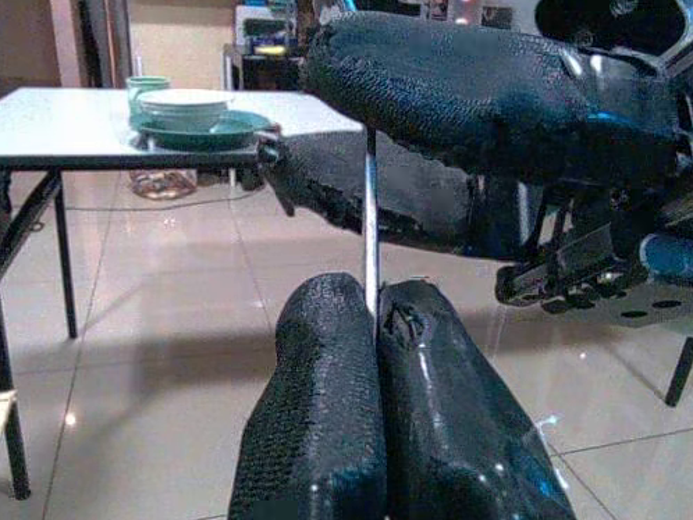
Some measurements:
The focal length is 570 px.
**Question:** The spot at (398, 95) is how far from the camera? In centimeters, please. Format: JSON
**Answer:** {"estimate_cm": 9.0}

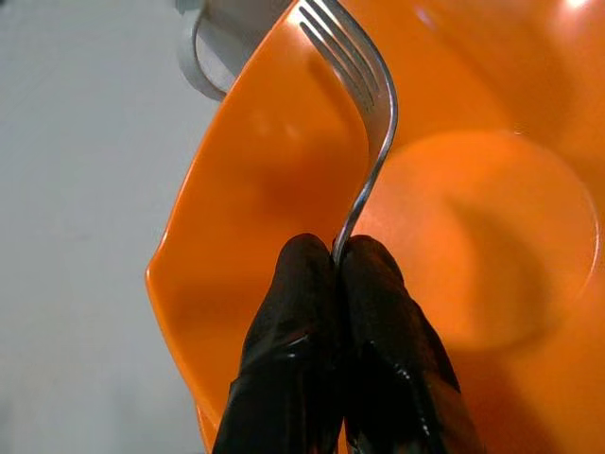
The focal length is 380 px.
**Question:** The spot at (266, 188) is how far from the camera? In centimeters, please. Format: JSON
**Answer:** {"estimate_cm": 15.9}

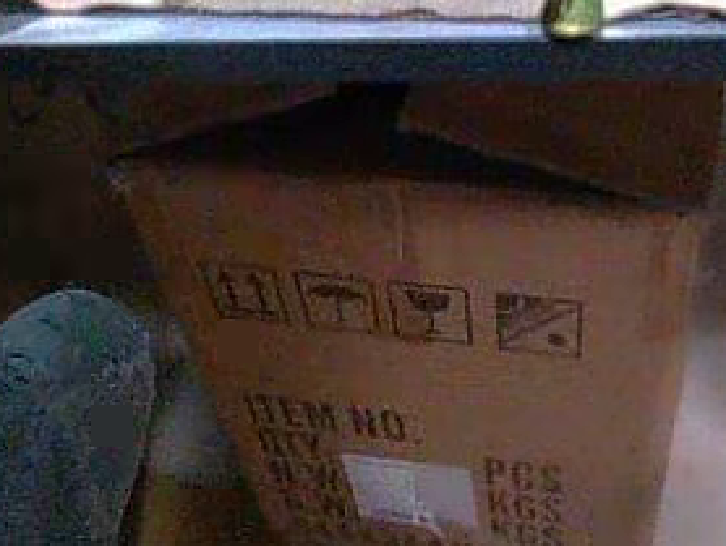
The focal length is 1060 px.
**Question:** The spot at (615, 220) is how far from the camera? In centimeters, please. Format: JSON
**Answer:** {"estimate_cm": 49.0}

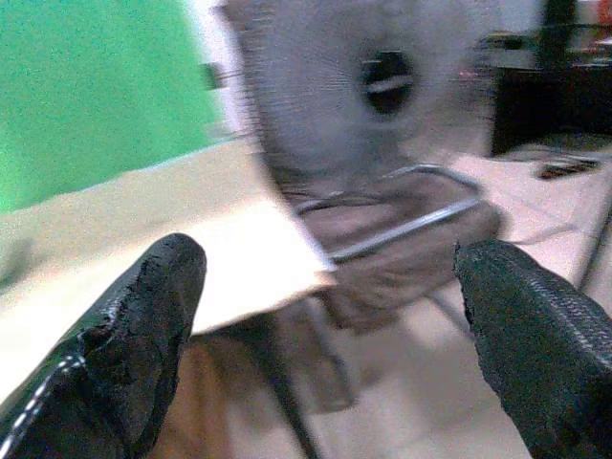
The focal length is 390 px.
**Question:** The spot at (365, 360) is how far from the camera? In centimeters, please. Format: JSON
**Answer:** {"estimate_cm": 93.5}

